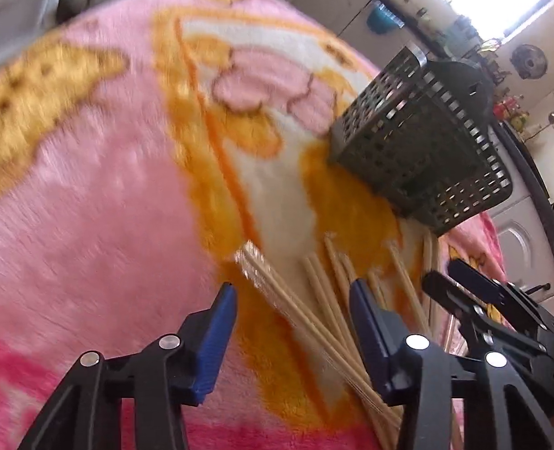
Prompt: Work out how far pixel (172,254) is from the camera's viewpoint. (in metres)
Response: 0.134

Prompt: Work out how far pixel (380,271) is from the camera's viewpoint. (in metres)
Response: 0.212

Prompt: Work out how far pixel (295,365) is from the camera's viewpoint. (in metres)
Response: 0.139

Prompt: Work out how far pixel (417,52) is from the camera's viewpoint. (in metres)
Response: 0.176

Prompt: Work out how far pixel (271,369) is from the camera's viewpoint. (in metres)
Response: 0.131

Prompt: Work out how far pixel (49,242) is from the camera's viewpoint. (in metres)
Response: 0.100

